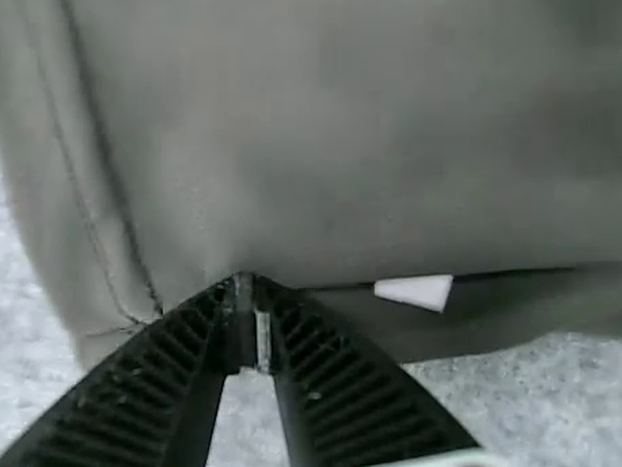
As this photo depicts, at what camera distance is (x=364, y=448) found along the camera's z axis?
0.272 feet

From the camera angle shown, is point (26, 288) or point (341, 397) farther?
point (26, 288)

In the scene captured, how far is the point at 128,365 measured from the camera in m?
0.099

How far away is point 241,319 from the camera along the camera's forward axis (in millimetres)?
118

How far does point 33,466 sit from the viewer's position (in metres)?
0.077

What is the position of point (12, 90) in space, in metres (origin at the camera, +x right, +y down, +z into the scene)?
(-0.057, -0.027, 0.115)

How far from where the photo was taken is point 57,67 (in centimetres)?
11.2

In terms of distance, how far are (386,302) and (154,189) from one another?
0.172 ft

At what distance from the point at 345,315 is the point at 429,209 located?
1.12 inches

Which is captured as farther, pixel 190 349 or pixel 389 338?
pixel 389 338

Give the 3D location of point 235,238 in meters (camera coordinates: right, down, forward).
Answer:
(-0.015, 0.001, 0.124)

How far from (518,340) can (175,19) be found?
9.2 centimetres

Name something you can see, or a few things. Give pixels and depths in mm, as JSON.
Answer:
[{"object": "olive shirt", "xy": [375, 76], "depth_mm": 113}]

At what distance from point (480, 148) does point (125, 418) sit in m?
0.077

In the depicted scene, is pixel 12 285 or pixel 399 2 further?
pixel 12 285

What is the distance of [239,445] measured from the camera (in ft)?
0.479

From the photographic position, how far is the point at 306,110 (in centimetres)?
11.5

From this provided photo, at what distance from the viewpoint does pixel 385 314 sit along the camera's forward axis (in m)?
0.130
